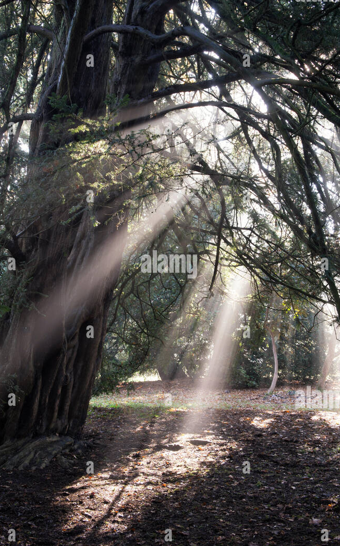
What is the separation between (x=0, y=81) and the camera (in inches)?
278

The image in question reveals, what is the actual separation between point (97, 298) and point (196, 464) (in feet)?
8.35

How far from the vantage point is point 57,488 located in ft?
17.2

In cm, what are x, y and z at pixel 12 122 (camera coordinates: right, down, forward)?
(-204, -195, 657)

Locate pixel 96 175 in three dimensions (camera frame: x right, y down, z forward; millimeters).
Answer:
(-625, -825, 4266)

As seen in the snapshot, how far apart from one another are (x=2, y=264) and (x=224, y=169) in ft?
9.80

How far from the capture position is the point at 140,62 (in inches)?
251

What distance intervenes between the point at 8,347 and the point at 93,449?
205cm

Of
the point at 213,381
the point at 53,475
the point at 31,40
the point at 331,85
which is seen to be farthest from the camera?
the point at 213,381

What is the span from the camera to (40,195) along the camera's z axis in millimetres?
4440

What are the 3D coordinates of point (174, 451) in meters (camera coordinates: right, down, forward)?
(0.07, 2.60, 7.21)

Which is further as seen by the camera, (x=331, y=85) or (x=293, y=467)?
(x=293, y=467)

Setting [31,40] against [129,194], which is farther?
[31,40]

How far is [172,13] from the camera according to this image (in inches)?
336

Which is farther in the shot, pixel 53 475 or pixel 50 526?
pixel 53 475

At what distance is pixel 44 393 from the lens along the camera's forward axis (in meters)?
6.21

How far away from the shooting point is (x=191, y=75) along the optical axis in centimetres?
907

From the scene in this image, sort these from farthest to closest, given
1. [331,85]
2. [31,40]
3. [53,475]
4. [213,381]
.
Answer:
[213,381] > [31,40] > [53,475] > [331,85]

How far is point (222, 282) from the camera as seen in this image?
7.56m

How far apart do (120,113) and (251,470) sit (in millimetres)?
4735

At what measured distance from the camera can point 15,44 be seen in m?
7.34

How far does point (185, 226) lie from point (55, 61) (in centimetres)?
267

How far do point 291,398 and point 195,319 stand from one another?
6589mm
